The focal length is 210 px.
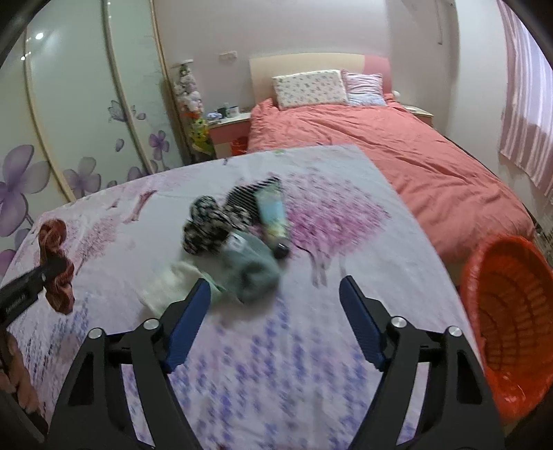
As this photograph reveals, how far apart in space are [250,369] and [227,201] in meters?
0.224

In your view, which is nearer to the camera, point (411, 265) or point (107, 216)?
point (411, 265)

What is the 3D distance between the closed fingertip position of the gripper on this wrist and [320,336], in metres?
0.066

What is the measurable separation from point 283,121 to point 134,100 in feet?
3.916

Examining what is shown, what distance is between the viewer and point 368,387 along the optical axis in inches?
4.45

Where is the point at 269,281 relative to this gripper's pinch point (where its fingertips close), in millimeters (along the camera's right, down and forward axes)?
(-8, 10, 43)

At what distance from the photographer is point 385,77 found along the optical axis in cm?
162.6

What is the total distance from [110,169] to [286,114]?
1366 millimetres

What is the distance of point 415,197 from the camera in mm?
646

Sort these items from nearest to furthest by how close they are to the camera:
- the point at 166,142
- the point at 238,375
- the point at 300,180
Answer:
the point at 238,375 → the point at 300,180 → the point at 166,142

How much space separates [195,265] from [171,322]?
156 millimetres

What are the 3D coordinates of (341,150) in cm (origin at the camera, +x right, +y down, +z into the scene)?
(12.9, -15.2, 39.7)

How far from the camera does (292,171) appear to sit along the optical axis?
0.348 meters

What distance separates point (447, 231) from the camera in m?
0.508

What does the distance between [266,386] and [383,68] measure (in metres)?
2.554

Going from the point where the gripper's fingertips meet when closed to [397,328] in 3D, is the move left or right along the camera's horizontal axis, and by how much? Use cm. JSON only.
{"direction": "right", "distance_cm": 4.5}

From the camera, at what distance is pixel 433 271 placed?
0.175 meters

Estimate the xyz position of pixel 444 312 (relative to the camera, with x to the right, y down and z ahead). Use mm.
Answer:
(155, 81, 140)

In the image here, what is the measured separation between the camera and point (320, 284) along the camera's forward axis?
0.189m

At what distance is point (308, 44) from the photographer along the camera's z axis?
1516 mm

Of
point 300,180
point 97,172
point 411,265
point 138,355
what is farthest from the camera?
point 97,172

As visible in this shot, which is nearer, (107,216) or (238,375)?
(238,375)

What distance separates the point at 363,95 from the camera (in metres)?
1.649

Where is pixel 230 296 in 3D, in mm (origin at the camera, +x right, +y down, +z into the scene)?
(-43, 66, 189)

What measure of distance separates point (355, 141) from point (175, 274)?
116.0 cm

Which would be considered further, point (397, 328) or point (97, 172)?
point (97, 172)

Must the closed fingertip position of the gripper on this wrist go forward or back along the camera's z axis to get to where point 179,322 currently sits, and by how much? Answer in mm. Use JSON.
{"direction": "back", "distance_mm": 56}
